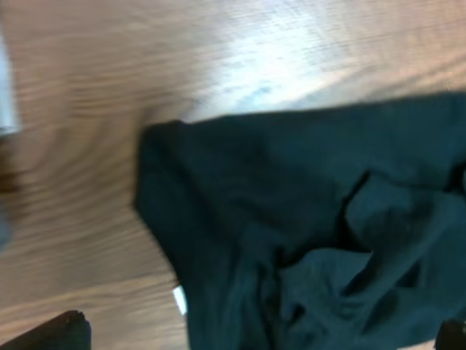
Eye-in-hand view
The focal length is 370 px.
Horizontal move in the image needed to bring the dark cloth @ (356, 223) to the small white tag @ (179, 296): left.
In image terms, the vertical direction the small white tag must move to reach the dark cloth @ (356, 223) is up.
